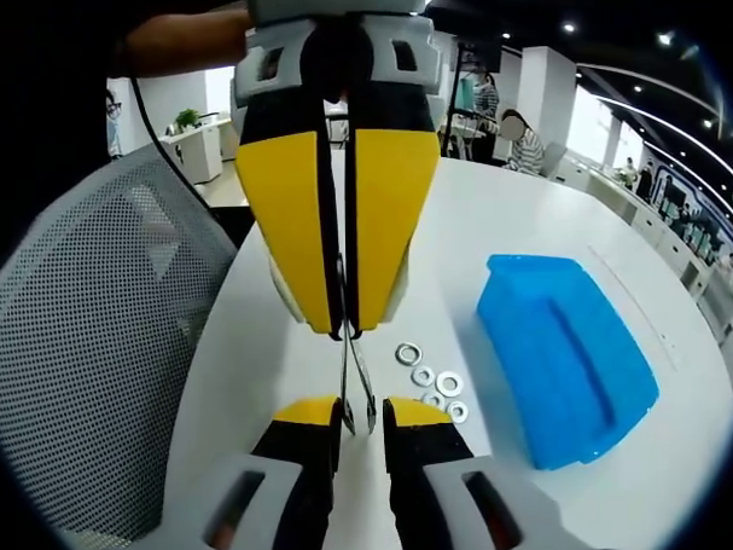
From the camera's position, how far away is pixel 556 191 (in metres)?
0.615

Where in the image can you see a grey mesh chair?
[86, 349]

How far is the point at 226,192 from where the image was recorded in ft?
7.491

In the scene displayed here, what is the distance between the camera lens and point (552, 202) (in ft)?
1.676

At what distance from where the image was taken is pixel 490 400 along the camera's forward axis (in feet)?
0.476

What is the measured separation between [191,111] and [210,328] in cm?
381.4

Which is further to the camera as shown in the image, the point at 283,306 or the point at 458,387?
the point at 283,306

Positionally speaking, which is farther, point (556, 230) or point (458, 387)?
point (556, 230)

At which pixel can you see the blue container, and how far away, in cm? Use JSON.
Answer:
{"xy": [513, 290], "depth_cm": 15.4}

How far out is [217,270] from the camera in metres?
0.241

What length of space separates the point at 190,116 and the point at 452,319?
3.892m

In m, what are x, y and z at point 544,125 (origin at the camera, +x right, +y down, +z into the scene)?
(2.747, -2.355, 2.729)

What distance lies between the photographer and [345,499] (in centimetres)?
9.6

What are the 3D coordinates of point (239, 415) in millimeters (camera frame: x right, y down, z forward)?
(-80, 87, 128)

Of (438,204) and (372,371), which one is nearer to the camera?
(372,371)

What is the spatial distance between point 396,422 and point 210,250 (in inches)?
9.69

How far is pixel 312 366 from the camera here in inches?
6.39

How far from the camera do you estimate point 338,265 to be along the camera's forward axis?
5.6 cm

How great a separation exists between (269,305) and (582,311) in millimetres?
292
